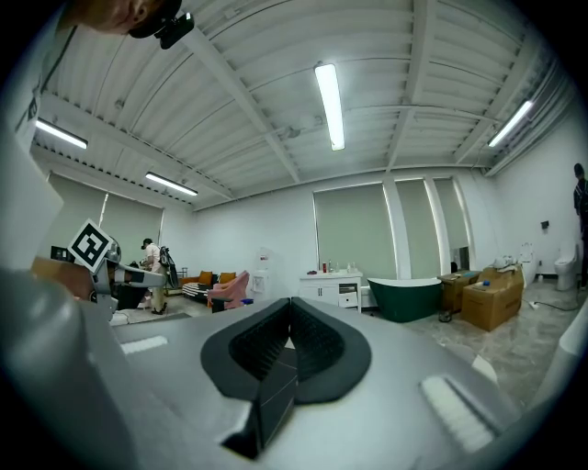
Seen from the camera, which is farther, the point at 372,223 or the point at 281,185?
the point at 281,185

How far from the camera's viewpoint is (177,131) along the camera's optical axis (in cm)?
148.4

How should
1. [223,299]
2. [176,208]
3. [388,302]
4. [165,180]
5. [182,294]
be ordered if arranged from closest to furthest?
[223,299] < [388,302] < [165,180] < [182,294] < [176,208]

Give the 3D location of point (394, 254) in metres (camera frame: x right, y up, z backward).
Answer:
(2.060, -0.483, -2.367)

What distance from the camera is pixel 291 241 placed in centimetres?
304.9

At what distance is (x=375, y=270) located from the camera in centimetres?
243.3

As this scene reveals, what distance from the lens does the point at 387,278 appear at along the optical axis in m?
2.325

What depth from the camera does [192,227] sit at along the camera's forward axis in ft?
13.877

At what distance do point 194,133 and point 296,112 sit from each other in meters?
1.550

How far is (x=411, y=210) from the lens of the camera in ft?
7.665

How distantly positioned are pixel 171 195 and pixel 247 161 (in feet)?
9.626

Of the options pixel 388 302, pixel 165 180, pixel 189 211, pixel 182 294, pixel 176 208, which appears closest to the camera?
pixel 388 302

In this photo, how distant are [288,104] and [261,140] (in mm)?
770

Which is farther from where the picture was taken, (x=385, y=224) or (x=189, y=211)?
(x=189, y=211)

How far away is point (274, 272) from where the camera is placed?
3028 millimetres

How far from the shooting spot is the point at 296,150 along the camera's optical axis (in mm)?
2256

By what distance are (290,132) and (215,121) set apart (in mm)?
1109

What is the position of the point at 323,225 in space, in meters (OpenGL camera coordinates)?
(0.709, 0.111, -2.934)

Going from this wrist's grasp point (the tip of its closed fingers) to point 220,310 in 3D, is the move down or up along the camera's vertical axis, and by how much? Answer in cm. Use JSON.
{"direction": "down", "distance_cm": 30.2}

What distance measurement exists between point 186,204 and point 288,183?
365.5 centimetres

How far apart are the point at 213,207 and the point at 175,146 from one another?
8.198ft

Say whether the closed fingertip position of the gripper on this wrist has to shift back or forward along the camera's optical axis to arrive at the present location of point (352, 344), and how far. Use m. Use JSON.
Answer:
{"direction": "back", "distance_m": 0.029}

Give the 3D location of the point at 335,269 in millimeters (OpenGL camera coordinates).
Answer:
(894, -776, -2635)

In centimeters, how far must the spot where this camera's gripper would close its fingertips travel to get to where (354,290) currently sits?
234.9

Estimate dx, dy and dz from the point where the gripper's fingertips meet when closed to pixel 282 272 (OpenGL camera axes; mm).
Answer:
(-175, -863, -2864)

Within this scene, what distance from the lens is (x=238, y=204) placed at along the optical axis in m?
3.767

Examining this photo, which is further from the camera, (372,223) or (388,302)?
(372,223)
